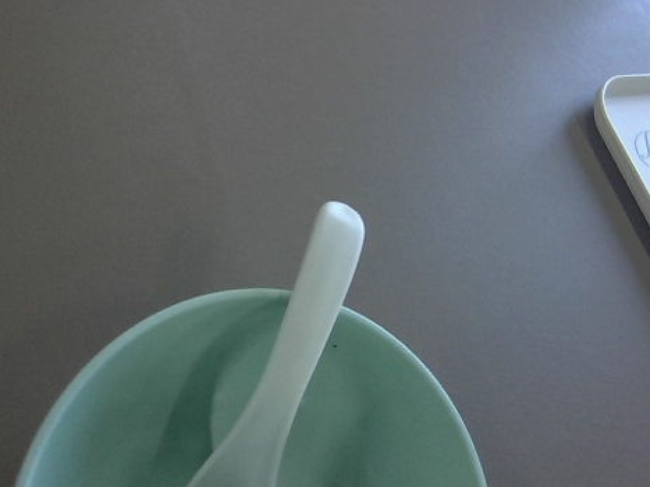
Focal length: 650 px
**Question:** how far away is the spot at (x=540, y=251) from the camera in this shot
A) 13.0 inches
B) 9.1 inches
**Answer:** A

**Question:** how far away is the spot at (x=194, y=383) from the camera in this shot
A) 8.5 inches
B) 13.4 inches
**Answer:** A

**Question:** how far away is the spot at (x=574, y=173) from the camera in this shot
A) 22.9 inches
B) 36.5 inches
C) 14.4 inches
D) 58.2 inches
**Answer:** C

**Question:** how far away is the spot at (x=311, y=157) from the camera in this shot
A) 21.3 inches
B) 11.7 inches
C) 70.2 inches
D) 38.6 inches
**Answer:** B

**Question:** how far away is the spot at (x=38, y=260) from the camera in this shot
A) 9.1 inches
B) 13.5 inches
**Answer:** A

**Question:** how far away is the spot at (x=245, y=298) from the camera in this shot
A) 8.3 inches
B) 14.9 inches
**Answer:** A

